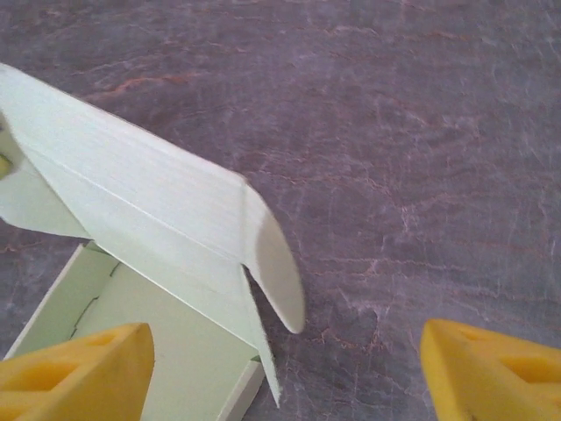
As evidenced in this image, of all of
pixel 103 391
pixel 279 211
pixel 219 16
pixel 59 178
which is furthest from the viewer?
pixel 219 16

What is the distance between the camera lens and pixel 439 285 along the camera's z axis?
0.225m

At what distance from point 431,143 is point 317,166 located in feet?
0.288

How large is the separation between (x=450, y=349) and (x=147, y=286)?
0.774ft

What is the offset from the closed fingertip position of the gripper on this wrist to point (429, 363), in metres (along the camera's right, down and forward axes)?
(0.038, 0.006, -0.003)

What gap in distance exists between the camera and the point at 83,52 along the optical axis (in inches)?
14.67

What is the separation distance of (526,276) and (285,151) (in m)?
0.190

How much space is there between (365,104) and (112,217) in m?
0.210

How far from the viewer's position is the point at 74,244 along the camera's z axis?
0.960 feet

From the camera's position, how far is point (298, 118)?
0.289 meters

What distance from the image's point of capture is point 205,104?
31.4 centimetres

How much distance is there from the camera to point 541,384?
6.1 centimetres

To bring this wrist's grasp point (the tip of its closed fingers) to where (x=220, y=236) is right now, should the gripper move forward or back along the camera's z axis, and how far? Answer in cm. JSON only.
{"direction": "forward", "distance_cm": 2.4}

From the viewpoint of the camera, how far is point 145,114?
0.325m

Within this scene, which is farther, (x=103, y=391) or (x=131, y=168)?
(x=131, y=168)

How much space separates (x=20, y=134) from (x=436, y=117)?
266 millimetres

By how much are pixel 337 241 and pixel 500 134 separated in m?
0.145

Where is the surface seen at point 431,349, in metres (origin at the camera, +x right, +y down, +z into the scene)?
(0.038, 0.037, 0.088)

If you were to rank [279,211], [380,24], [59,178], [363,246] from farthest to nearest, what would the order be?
[380,24] → [279,211] → [363,246] → [59,178]

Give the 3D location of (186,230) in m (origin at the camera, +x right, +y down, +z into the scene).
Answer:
(-0.037, 0.008, 0.129)

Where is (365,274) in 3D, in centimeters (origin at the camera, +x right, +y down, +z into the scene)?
(5.6, 4.7, 23.7)

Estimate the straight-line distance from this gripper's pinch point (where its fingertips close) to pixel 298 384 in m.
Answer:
0.152

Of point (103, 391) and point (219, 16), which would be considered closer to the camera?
point (103, 391)

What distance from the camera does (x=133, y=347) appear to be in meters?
0.084

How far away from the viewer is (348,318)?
23.0 cm

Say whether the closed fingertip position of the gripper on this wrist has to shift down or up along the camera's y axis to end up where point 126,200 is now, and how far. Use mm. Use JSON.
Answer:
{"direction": "up", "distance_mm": 38}
